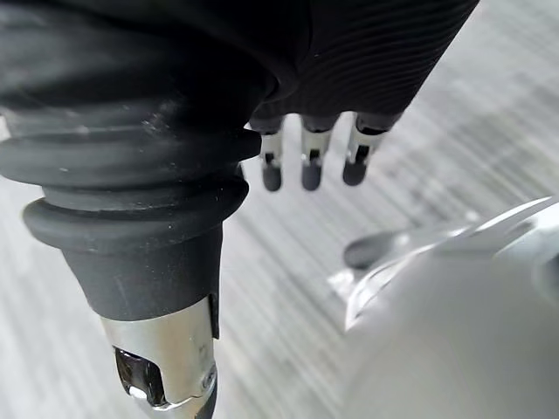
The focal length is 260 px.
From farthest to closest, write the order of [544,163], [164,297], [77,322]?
[77,322] > [544,163] > [164,297]

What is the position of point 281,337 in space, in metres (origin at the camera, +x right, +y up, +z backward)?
(0.018, -0.253, -0.570)

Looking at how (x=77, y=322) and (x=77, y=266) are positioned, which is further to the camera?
(x=77, y=322)

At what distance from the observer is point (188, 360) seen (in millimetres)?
83

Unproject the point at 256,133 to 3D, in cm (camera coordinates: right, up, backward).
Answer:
(-0.5, 2.3, -7.0)

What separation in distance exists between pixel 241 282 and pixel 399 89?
563mm

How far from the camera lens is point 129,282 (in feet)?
0.21

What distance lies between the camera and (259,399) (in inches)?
22.45

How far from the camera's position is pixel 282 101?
88 mm

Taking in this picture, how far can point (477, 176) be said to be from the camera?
0.53m

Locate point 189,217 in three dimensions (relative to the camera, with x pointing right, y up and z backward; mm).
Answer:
(-19, 1, -60)

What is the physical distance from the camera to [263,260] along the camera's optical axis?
59.4 cm

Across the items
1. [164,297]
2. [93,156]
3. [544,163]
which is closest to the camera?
[93,156]

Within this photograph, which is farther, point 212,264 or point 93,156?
point 212,264

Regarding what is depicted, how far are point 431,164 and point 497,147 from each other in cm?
12.6

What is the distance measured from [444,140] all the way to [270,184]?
0.55m

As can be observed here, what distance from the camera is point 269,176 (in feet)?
0.53

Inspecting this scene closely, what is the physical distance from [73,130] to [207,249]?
38 millimetres

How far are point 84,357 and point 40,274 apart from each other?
0.28 metres

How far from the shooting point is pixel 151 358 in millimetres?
76

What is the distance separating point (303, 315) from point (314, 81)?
54.5 cm

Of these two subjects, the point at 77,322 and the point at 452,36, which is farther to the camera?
the point at 77,322

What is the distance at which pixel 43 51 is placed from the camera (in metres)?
0.04
